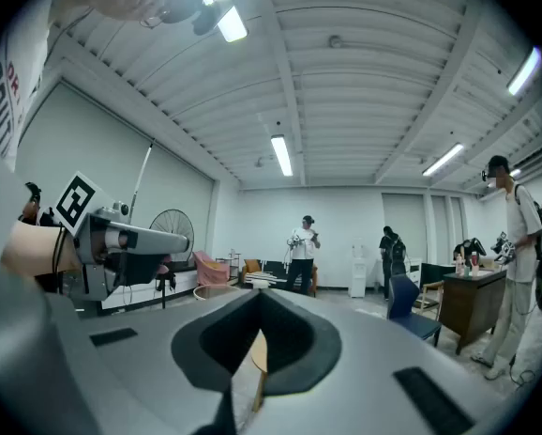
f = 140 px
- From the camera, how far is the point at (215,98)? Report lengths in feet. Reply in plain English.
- About 4.9 feet.
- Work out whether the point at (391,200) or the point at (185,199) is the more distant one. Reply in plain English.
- The point at (391,200) is farther.
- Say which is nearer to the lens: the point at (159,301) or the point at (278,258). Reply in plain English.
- The point at (159,301).
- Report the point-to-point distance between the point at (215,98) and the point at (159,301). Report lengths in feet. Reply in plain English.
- That's roughly 10.2 feet.
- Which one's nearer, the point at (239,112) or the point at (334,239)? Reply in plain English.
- Going with the point at (239,112).
